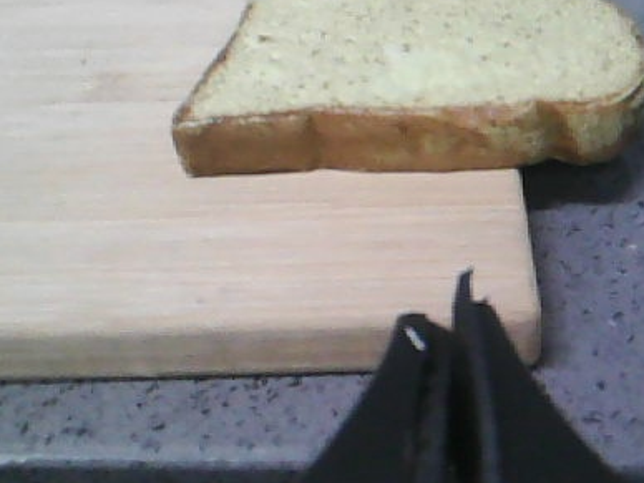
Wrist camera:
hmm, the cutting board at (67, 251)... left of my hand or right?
left
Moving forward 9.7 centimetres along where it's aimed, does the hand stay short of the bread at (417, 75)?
yes
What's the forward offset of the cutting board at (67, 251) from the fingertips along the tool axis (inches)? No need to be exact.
4
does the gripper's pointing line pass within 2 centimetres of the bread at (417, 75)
yes
